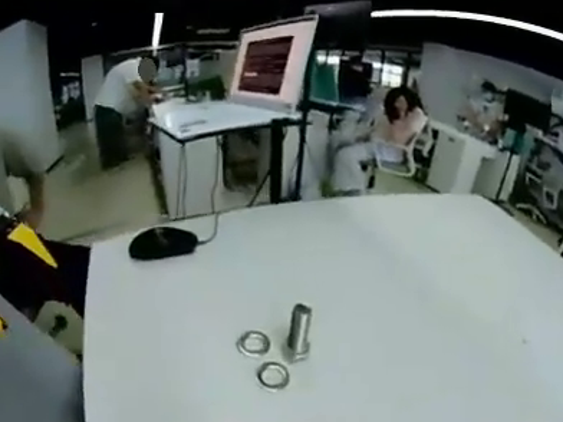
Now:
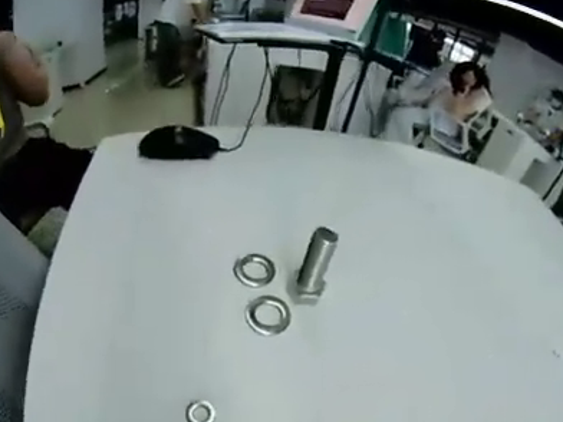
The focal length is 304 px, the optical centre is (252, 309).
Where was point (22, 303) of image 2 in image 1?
[66, 400]
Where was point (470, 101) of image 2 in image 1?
[407, 124]
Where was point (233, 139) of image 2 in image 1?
[207, 231]
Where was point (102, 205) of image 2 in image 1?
[113, 308]
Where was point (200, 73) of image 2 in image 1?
[152, 149]
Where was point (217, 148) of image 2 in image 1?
[196, 242]
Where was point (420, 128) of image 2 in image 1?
[367, 163]
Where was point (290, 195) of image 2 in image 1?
[267, 274]
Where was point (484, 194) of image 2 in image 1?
[433, 220]
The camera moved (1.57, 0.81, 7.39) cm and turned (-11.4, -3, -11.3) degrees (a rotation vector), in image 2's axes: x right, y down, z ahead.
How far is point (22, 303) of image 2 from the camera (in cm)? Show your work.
In image 1: (66, 400)
Lens distortion: too large to triangulate
Depth by eye ≈ 22.3 cm
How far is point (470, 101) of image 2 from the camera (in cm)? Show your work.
In image 1: (407, 124)
Lens distortion: too large to triangulate
Depth by eye ≈ 119.6 cm
